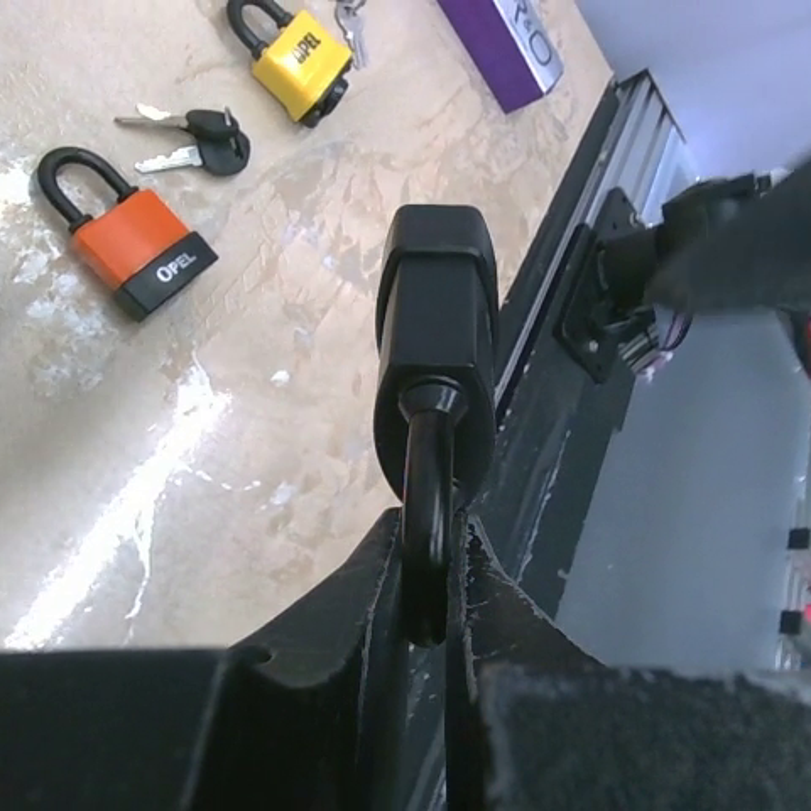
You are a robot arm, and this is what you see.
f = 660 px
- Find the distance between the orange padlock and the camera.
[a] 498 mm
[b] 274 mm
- [b]
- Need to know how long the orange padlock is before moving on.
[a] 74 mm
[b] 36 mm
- [a]
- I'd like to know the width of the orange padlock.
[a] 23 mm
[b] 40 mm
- [b]
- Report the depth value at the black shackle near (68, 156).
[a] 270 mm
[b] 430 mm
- [a]
